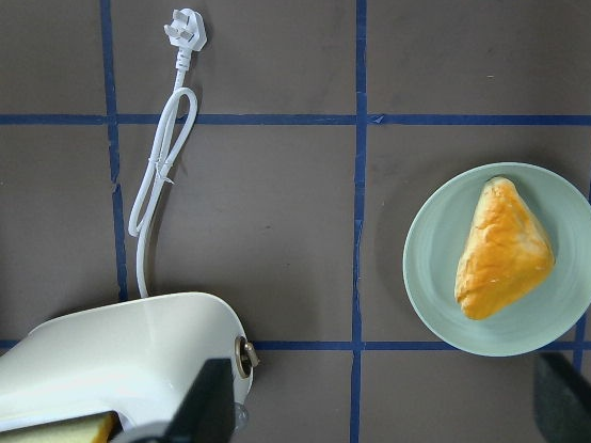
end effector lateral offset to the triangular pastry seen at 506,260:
Right: 5 inches
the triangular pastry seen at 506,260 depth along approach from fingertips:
12 inches
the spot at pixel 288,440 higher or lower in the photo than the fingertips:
Lower
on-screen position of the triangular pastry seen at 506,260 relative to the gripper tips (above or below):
Above
